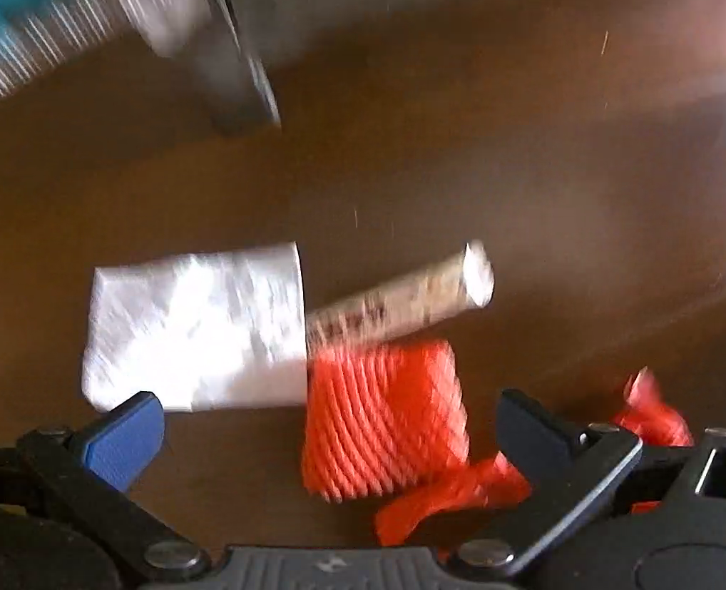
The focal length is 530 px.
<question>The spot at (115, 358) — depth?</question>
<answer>0.280 meters</answer>
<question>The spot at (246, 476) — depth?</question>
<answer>0.306 meters</answer>
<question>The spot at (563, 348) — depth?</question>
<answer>0.309 meters</answer>
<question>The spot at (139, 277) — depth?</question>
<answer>0.293 meters</answer>
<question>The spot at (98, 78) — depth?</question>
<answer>0.288 meters</answer>
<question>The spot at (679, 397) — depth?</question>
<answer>0.314 meters</answer>
